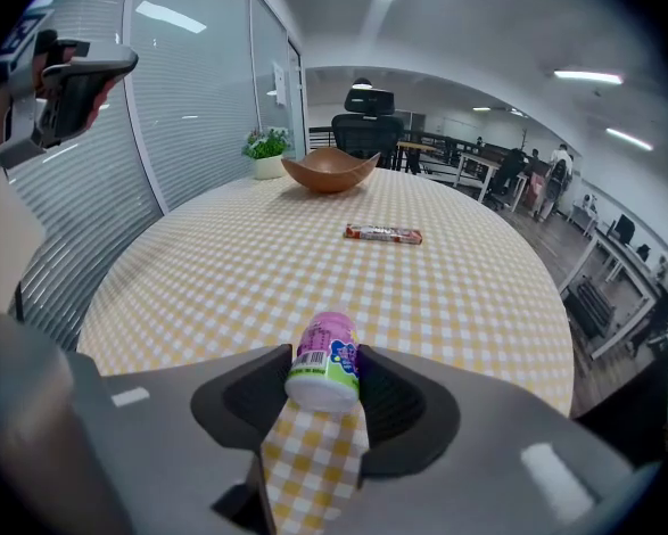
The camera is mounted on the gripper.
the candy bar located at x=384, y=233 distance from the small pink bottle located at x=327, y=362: 20.8 centimetres
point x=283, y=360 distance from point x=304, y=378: 1.7 centimetres
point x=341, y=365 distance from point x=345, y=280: 11.8 centimetres
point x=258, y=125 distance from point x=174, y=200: 104.0 centimetres
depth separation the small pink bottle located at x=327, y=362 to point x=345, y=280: 11.1 centimetres
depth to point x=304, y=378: 8.0 centimetres
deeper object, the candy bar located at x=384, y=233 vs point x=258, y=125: Point x=258, y=125
